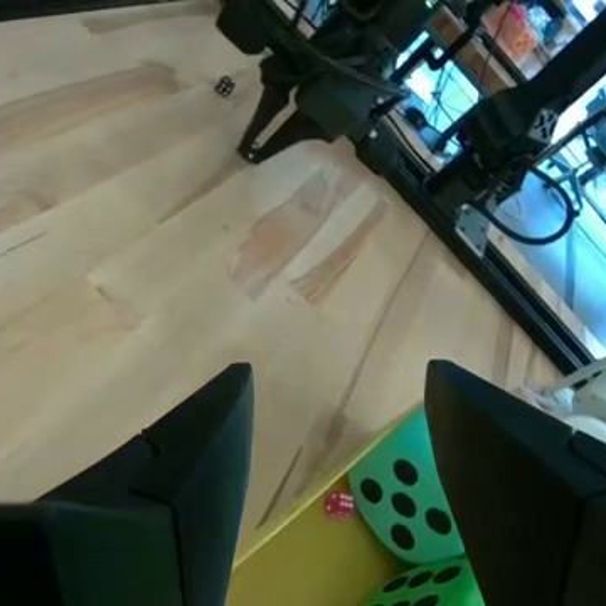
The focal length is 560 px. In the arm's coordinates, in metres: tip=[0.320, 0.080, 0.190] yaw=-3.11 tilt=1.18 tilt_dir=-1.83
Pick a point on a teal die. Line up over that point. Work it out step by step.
Teal die: at (401, 504)
Going straight down, the gripper lands: below the picture
Offset right in the picture ≈ 0.180 m
Offset up in the picture ≈ 0.075 m
Picture right, in the arm's axes = (cos(yaw), sin(yaw)) = (cos(-3.11), sin(-3.11)) = (-1.000, -0.032)
Picture up, in the arm's axes = (-sin(yaw), cos(yaw)) = (0.032, -1.000)
Move = offset right · picture right + offset up · picture up = 0.180 · (-1.000, -0.032) + 0.075 · (0.032, -1.000) = (-0.178, -0.081) m
New position = tip + move = (0.320, 0.080) + (-0.178, -0.081) = (0.142, -0.001) m
Distance to move = √((-0.178)² + (-0.081)²) = 0.196 m
Lined up to begin with (within 0.02 m)? 0.196 ≥ 0.02, so no
